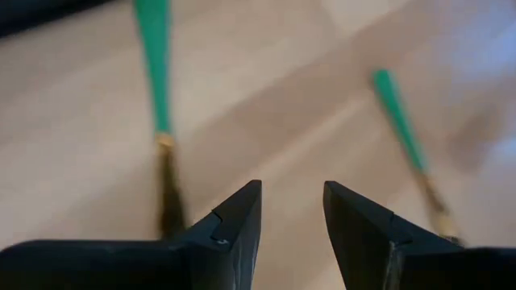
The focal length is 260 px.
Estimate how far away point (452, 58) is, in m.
0.285
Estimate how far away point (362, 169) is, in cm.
22.2
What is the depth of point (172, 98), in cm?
17.6
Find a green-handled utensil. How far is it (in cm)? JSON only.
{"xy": [443, 224], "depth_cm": 24.8}
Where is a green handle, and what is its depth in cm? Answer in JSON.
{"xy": [388, 91], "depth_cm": 24.0}
